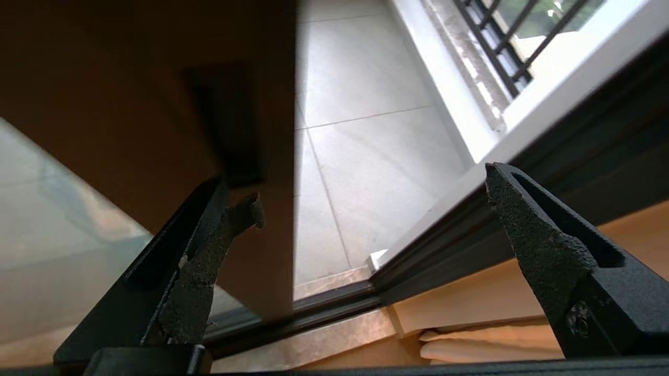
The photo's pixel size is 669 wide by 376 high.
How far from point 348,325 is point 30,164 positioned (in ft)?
4.09

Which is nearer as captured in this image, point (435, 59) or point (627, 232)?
point (627, 232)

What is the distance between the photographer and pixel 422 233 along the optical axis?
73.4cm

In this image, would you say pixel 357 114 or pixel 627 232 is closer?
pixel 627 232

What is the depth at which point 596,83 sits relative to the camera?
0.31 metres

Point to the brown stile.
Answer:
(130, 131)

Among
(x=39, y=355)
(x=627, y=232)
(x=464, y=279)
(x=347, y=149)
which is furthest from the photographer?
(x=347, y=149)

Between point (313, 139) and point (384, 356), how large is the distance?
863 mm

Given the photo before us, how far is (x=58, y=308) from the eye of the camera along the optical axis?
40.83 inches

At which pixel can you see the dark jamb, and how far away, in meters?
[549,172], 0.381 meters

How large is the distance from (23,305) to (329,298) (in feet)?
3.12

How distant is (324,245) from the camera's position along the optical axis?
4.090 ft

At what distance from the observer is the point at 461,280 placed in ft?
2.20

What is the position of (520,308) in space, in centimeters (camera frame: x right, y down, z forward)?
(29.4, 18.7, 52.6)

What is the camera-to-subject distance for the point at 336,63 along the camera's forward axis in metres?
1.59

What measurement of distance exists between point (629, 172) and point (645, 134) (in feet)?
0.13

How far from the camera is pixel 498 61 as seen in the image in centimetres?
125.8

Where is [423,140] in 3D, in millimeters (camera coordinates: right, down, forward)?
(397, -226, 1508)

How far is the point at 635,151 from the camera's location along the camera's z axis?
0.30m
